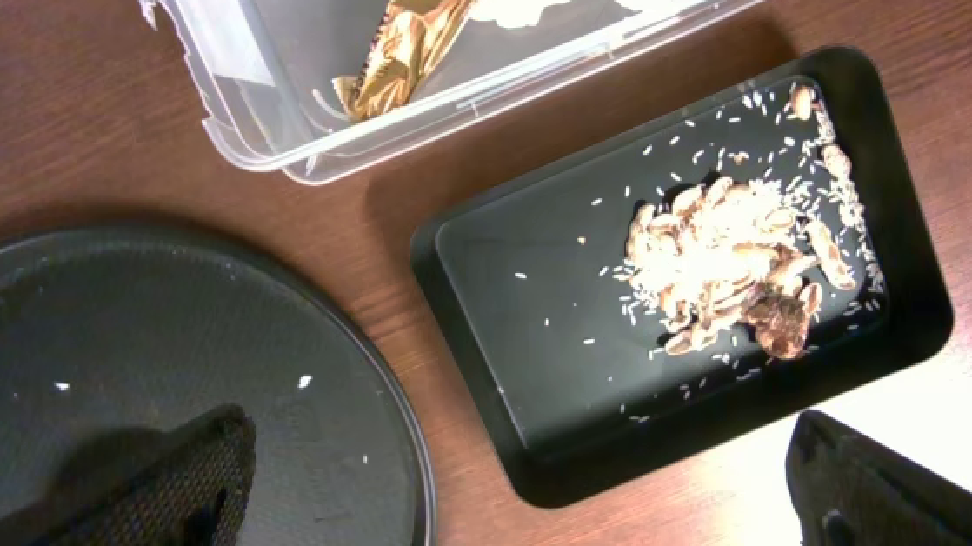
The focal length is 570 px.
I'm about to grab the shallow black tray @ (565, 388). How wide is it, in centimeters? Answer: approximately 18.8 cm
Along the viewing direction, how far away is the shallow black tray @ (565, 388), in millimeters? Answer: approximately 355 mm
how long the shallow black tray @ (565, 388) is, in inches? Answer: approximately 10.7 in
